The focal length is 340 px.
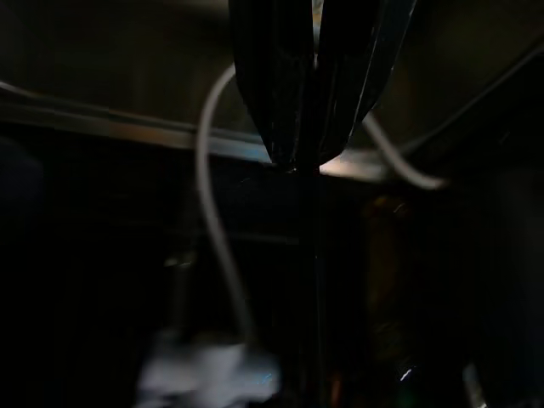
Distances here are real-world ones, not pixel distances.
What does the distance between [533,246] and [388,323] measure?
0.176 metres

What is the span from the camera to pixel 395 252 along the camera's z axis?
0.429 m

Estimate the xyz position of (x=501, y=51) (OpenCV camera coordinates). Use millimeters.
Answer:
(188, -128, 272)

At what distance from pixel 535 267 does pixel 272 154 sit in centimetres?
32.0

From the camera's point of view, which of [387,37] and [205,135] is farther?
[205,135]

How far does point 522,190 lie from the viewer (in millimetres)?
320

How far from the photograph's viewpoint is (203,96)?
36.0 centimetres

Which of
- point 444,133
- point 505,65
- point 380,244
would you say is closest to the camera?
point 505,65

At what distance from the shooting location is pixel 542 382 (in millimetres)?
265

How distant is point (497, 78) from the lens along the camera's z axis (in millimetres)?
277

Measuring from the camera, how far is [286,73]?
2.64 inches

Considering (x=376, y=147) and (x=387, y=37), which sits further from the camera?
(x=376, y=147)

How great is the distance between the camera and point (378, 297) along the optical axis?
1.379 ft

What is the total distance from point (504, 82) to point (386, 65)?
27.7 cm

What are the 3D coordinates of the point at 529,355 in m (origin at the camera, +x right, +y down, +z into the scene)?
(0.213, 0.121, 0.274)

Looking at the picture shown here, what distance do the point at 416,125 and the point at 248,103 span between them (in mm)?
332

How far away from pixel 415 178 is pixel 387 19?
1.124 ft

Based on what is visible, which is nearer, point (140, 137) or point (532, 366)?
point (532, 366)

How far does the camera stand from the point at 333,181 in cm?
40.8

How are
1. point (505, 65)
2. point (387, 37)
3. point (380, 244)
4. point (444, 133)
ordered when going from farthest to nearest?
point (380, 244) → point (444, 133) → point (505, 65) → point (387, 37)

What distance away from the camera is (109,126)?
33.8 cm

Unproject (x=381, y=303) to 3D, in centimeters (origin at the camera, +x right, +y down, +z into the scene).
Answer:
(13.7, 11.9, 41.8)

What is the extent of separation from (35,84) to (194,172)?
168mm
